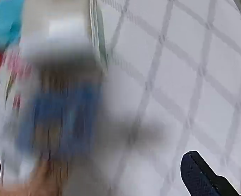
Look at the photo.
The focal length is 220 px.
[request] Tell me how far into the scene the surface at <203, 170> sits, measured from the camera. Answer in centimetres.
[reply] 9.2 cm
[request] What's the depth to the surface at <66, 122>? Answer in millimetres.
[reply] 254 mm
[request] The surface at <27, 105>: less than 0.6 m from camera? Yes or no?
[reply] yes
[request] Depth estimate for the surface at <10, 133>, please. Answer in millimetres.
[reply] 258 mm
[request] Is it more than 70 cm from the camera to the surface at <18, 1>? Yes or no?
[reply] no
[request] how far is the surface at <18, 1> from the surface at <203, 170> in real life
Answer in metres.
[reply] 0.343 m
